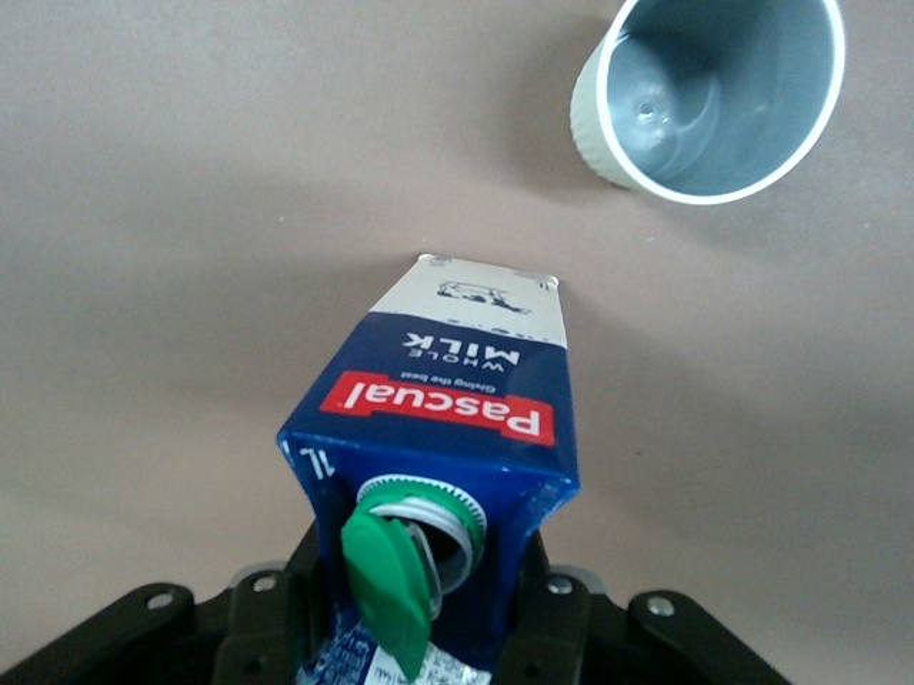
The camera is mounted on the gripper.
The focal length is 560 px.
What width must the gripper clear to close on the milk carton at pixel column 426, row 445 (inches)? 2.4in
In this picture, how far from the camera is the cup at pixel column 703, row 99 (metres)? 0.270m
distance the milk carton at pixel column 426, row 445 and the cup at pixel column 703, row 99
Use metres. 0.244m
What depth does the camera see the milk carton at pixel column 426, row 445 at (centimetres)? 11.9cm
